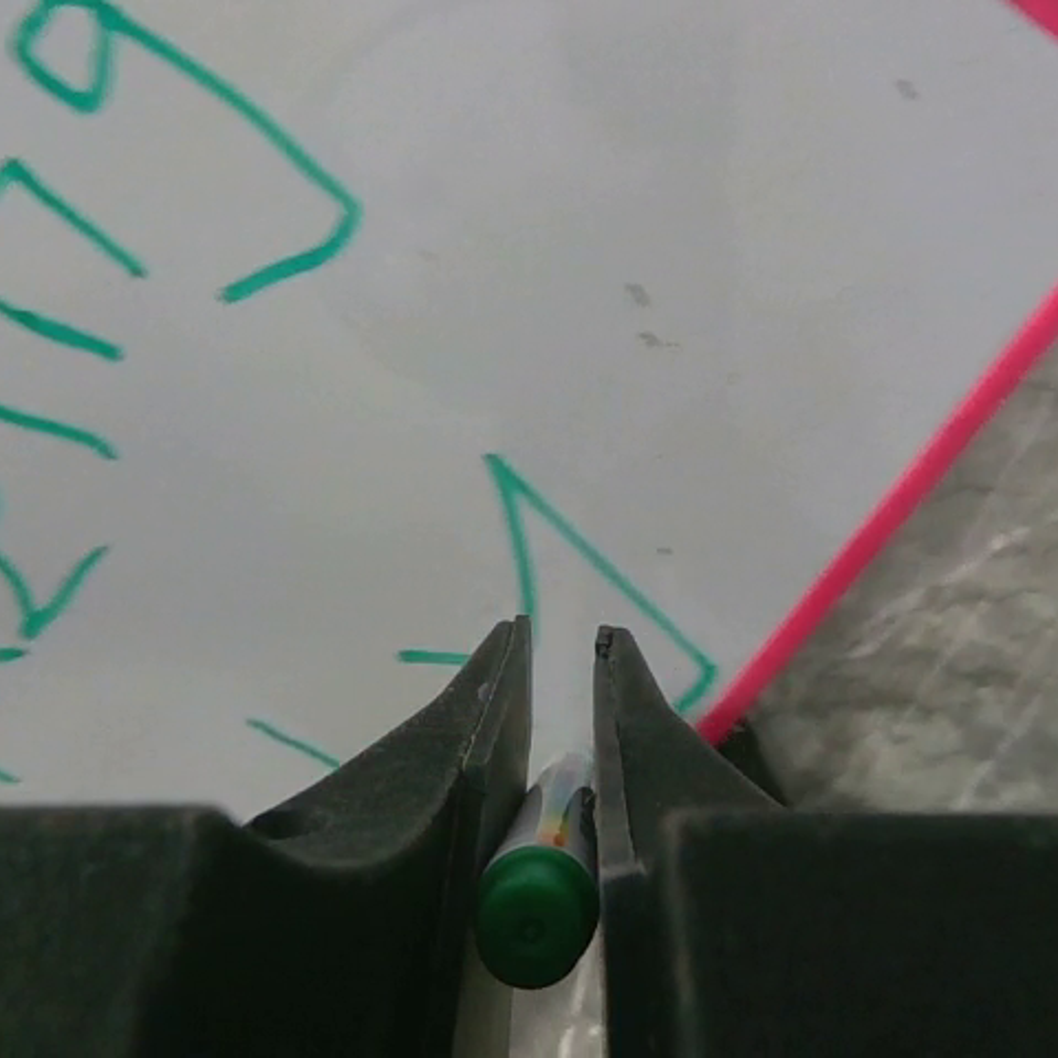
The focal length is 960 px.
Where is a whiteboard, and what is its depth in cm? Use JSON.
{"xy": [252, 340], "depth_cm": 16.1}
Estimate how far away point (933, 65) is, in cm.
14.0
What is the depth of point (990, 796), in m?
0.173
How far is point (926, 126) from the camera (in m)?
0.144
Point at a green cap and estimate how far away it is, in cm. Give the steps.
Position in the image: (536, 898)
Edges: (526, 989), (545, 847)
Apparent span = sqrt((545 - 526)**2 + (989 - 847)**2) = 143 px
Real span ~ 1.2 cm
Depth = focal length * real span / apparent span = 960 * 1.2 / 143 = 8.1 cm
